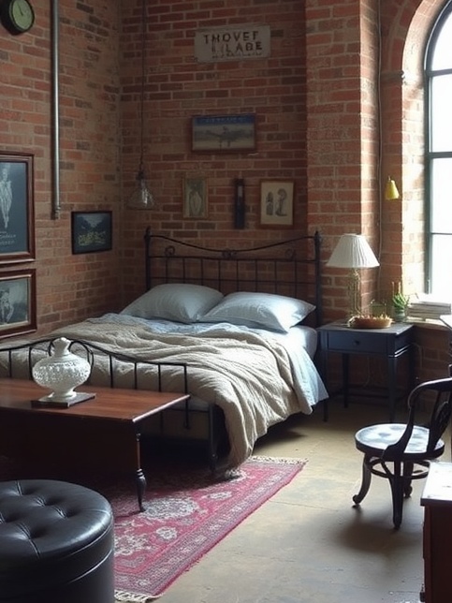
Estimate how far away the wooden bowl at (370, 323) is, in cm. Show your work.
Edge pixels: (348, 323), (392, 322)
Real size ~ 28.7 cm
Size in pixels = sqrt((392 - 348)**2 + (323 - 322)**2) = 44 px
Focal length ~ 820 px
Distance from the camera = focal length * real size / size in pixels = 820 * 28.7 / 44 = 534.9 cm
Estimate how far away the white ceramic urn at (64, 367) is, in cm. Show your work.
Edge pixels: (61, 337), (61, 403)
Real size ~ 32.4 cm
Size in pixels = 403 - 337 = 66 px
Distance from the camera = focal length * real size / size in pixels = 820 * 32.4 / 66 = 402.5 cm
